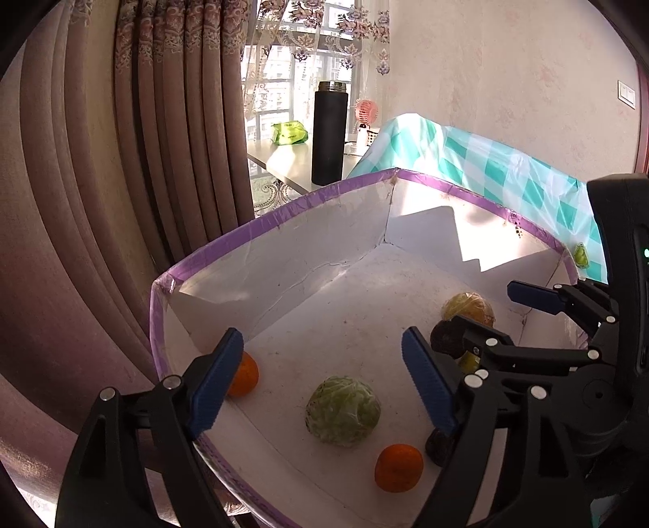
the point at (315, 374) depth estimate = 21.3 centimeters
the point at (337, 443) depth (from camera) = 15.2 centimeters
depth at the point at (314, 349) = 23.3 centimeters
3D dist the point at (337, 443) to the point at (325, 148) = 47.2 centimeters
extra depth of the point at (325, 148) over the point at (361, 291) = 15.9 centimeters
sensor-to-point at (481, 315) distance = 22.3 centimeters
